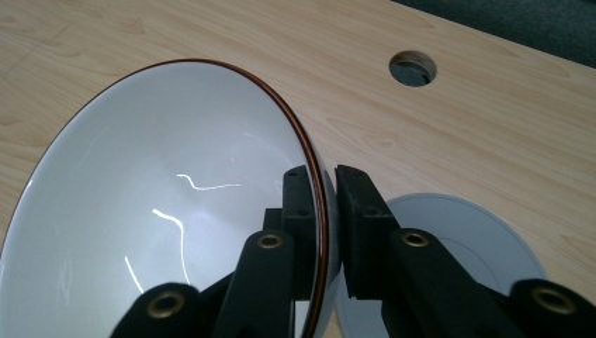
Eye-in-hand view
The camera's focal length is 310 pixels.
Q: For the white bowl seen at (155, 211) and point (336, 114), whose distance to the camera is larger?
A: Point (336, 114).
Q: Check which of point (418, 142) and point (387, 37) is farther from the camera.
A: Point (387, 37).
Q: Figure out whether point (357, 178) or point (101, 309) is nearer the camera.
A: Point (357, 178).
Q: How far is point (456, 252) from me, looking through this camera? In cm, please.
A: 23.9 cm.
